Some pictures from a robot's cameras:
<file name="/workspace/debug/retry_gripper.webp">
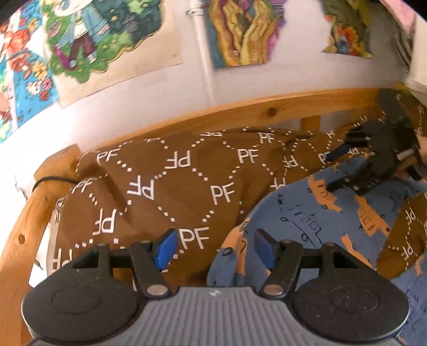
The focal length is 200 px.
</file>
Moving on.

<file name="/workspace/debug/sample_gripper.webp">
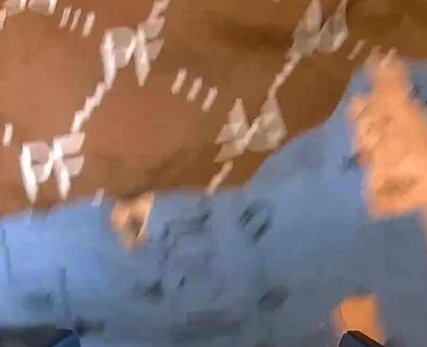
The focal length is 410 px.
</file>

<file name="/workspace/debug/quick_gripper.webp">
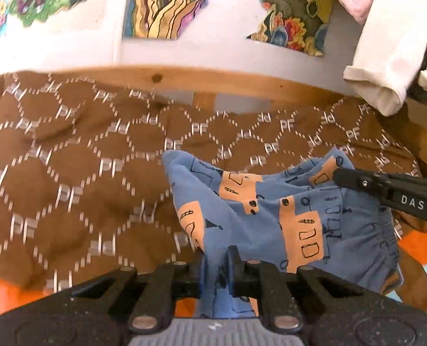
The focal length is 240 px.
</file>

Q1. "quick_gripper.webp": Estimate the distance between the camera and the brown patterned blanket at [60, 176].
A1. 254 mm, roughly.

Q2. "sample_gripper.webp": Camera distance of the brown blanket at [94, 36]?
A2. Approximately 174 mm.

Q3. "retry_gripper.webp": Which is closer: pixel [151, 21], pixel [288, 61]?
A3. Pixel [151, 21], I think.

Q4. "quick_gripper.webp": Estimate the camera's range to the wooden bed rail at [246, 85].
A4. 528 mm, roughly.

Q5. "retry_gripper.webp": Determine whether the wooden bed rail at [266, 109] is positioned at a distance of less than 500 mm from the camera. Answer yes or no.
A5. Yes

